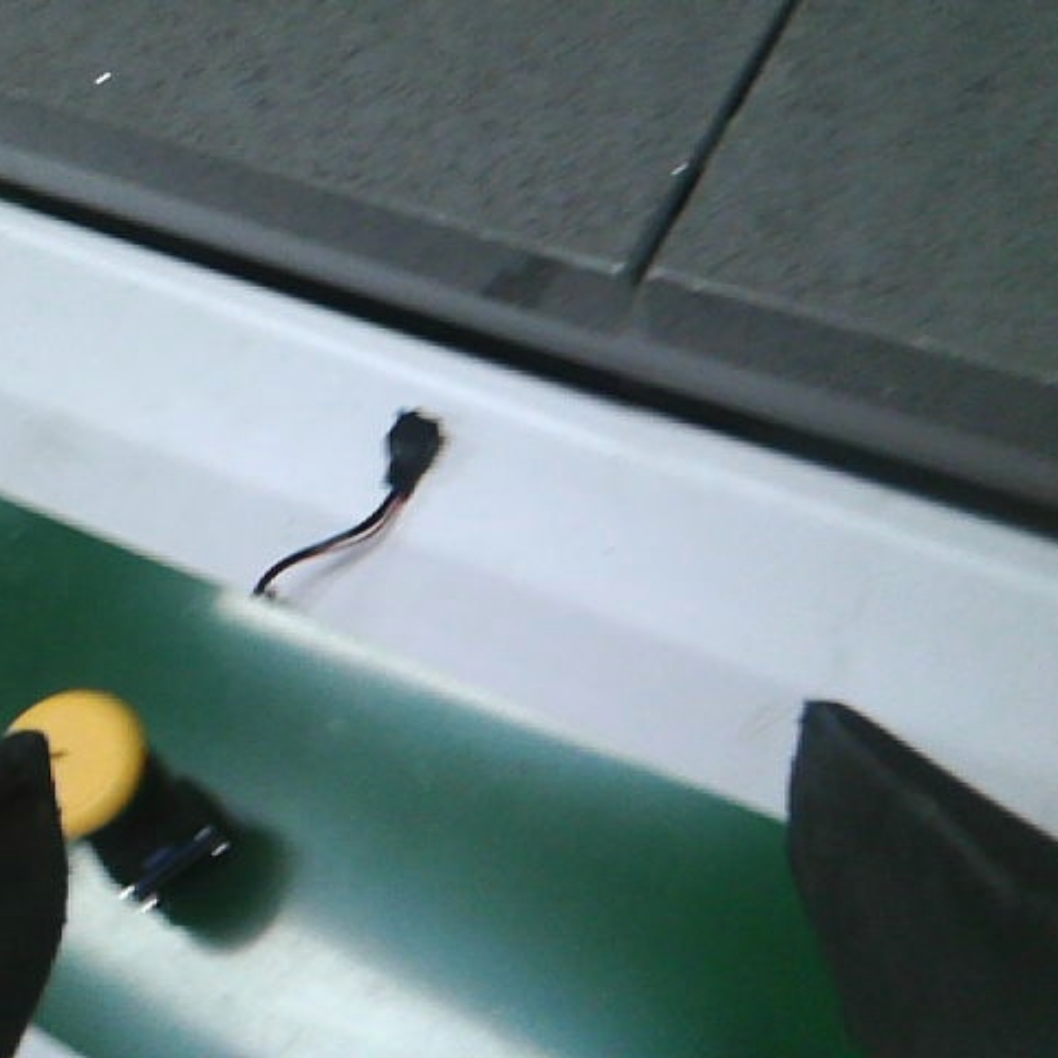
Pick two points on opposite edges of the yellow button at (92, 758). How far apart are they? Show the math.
Actual size ≈ 3.6 cm
Edge pixels: (55, 694), (122, 811)
Size in the image = √((122 - 55)² + (811 - 694)²) = 135 px
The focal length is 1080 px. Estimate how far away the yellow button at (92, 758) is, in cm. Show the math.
Depth = focal length × actual size / size in the image = 1080 × 3.6 / 135 = 28.8 cm
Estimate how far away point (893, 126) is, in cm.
41.9
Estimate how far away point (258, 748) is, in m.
0.337
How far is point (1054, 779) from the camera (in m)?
0.372
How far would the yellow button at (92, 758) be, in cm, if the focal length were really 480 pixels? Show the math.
Depth = focal length × actual size / size in the image = 480 × 3.6 / 135 = 12.8 cm
